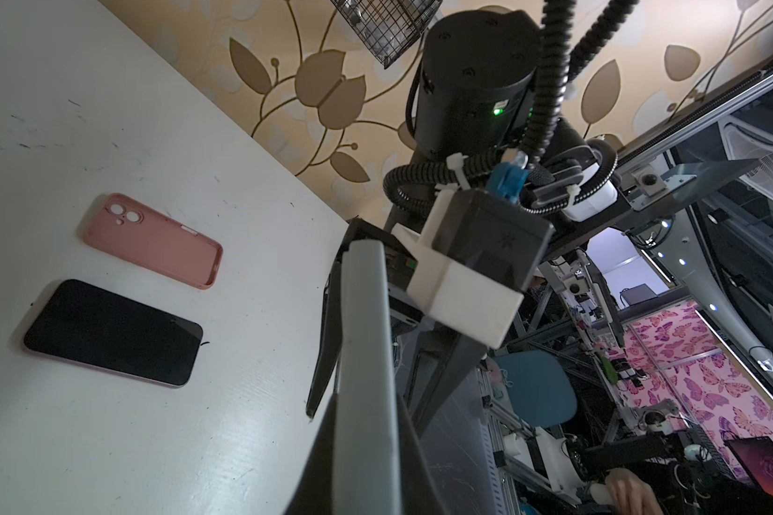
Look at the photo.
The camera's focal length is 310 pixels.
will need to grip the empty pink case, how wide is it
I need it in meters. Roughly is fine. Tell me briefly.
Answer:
0.08 metres wide.
